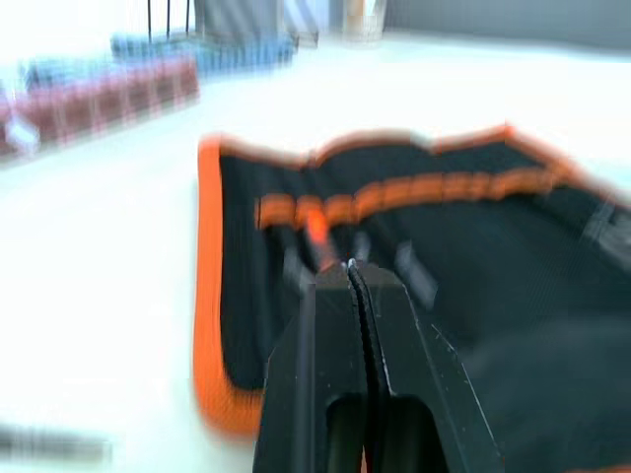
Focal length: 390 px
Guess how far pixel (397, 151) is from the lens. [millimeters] 242 mm
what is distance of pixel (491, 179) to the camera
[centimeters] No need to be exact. 22 cm
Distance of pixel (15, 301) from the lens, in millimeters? 150 mm
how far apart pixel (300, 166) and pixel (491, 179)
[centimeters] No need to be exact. 11 cm
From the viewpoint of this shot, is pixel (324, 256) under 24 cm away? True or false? True
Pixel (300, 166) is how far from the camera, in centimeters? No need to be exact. 23 cm
